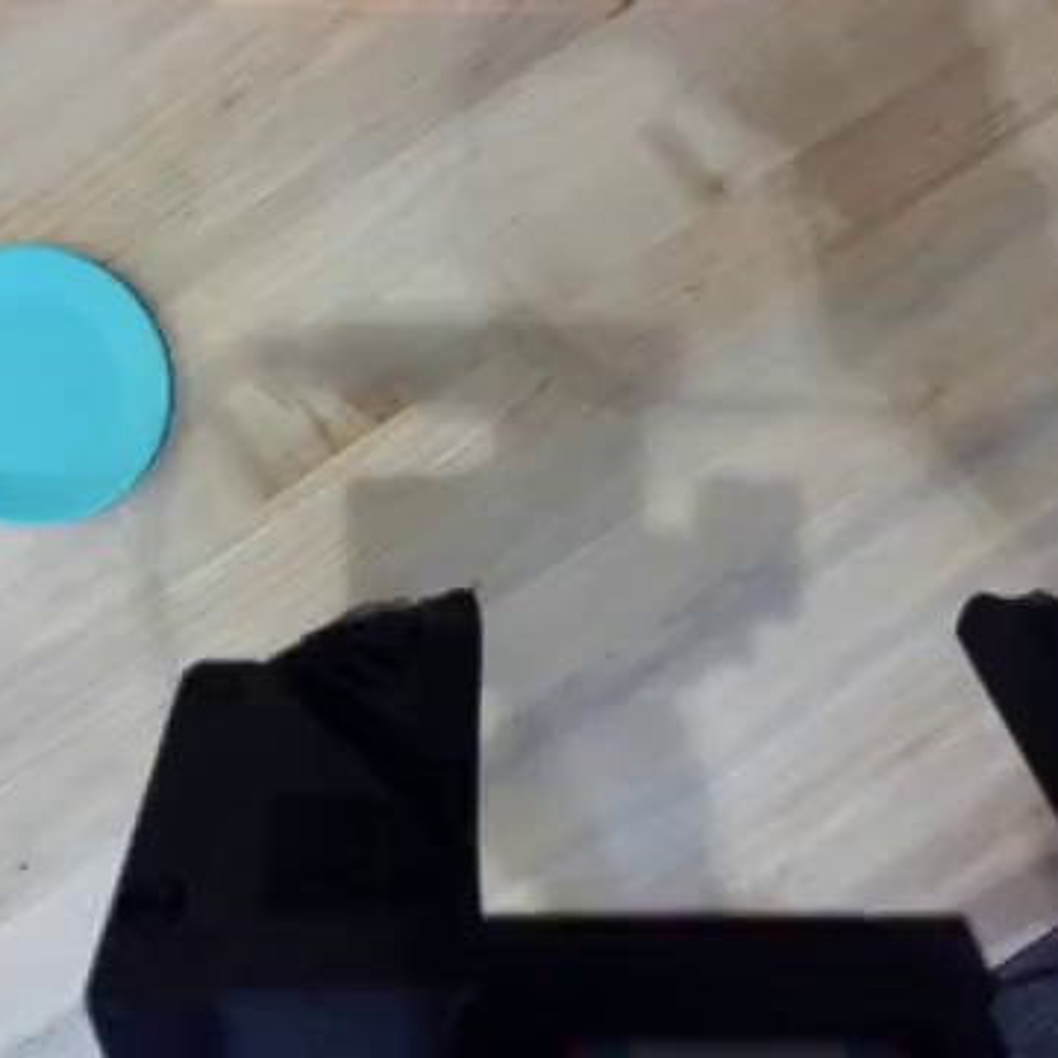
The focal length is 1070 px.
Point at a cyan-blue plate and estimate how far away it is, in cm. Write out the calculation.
Pixel: (27, 357)
Edge pixels: (29, 248), (29, 521)
Span in pixels = 521 − 248 = 273 px
Actual span ≈ 11.3 cm
Depth = focal length × actual span ÷ span in pixels = 1070 × 11.3 ÷ 273 = 44.3 cm
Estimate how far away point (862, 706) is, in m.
0.477
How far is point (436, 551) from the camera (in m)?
0.464
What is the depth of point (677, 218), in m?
0.457
